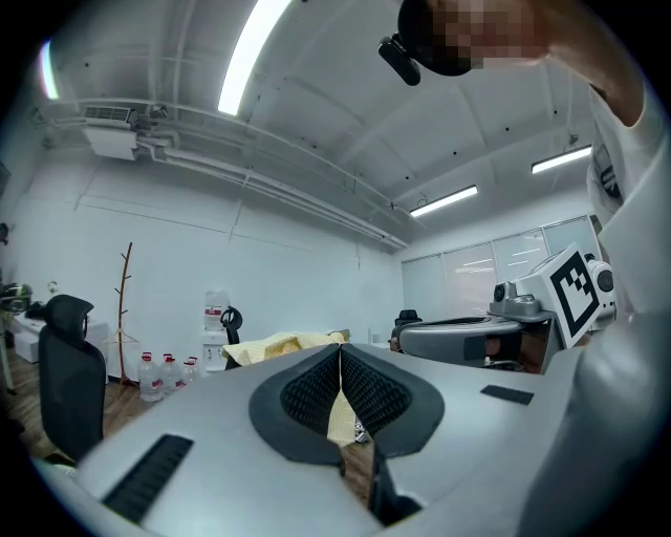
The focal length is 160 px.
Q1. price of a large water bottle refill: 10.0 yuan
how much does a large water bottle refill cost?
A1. a large water bottle refill costs 10.0 yuan.

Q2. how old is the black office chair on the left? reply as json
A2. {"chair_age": null, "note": "can't tell from the photo"}

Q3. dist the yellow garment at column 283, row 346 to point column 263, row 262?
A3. ~218 centimetres

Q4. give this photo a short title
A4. gripper's view of a white-walled room

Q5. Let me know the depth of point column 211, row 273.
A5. ~171 centimetres

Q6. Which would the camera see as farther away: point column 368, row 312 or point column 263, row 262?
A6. Point column 368, row 312

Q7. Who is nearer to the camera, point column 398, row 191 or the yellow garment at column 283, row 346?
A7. The yellow garment at column 283, row 346

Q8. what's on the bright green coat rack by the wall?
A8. the coat rack is brown, not green

